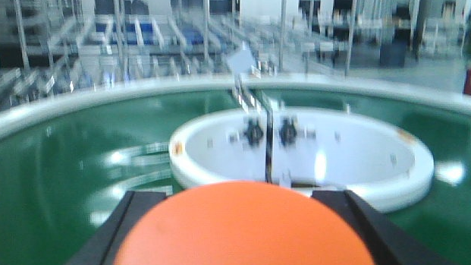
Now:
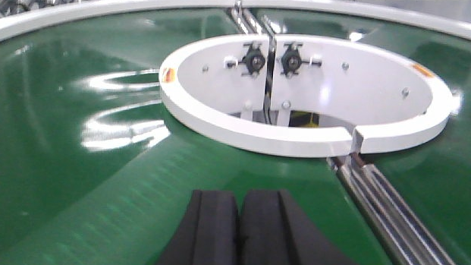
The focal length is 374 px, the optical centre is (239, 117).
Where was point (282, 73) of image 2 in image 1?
[280, 143]
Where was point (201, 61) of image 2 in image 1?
[206, 136]
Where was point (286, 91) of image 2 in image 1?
[285, 159]
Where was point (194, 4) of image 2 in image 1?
[198, 88]
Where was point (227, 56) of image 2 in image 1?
[229, 130]
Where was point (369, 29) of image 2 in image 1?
[358, 104]
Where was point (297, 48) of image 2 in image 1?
[293, 123]
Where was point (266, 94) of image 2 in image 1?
[267, 163]
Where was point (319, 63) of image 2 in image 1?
[313, 134]
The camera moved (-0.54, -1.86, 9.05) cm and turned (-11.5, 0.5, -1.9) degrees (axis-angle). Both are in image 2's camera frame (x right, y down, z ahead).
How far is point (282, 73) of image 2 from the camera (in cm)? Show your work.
Match in image 1: (280, 143)
Lens distortion: small
Without the rotation = (280, 143) rotated by (11.5, -0.5, 1.9) degrees = (277, 69)
Disparity in x = 277 - 282 = -5 px, too small to triangulate
Depth ~ 111.0 cm
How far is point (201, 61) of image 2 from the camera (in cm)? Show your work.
Match in image 1: (206, 136)
Lens distortion: small
Without the rotation = (206, 136) rotated by (11.5, -0.5, 1.9) degrees = (203, 59)
Disparity in x = 203 - 201 = 2 px, too small to triangulate
Depth ~ 96.6 cm
